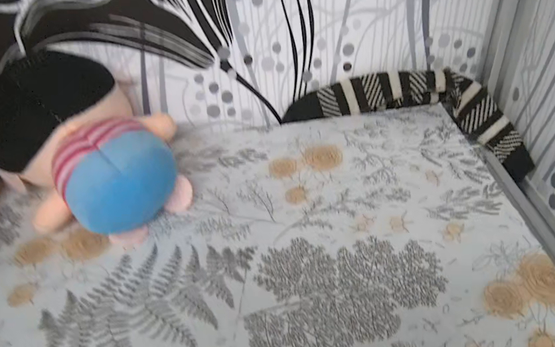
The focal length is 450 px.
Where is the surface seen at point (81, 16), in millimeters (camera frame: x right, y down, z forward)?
(-173, -133, 427)

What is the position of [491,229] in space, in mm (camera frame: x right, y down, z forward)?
(183, 45, 360)

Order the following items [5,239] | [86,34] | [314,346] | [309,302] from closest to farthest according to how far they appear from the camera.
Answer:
[314,346] → [309,302] → [5,239] → [86,34]

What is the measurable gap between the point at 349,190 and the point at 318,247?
0.07m

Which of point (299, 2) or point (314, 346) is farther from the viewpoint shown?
point (299, 2)

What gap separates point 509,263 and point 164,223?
0.29 m

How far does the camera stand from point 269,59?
0.46 meters

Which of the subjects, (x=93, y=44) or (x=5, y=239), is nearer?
(x=5, y=239)

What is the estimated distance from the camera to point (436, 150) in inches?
17.53

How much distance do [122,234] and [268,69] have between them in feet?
0.68

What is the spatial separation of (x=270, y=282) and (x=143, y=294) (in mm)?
95

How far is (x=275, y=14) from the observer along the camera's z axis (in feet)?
1.44

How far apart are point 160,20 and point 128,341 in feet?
0.87

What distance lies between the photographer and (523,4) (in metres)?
0.43

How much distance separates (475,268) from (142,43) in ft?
1.16

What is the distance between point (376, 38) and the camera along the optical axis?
461 mm

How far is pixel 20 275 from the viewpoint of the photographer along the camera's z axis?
1.225 ft

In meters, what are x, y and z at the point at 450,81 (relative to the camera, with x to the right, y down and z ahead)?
(0.191, -0.093, 0.469)

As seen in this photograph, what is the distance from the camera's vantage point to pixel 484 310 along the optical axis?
1.005 feet

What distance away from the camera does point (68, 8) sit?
1.386ft

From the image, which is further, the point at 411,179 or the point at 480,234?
the point at 411,179

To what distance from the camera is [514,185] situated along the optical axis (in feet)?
1.39

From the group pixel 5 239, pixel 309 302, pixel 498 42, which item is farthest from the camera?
pixel 498 42
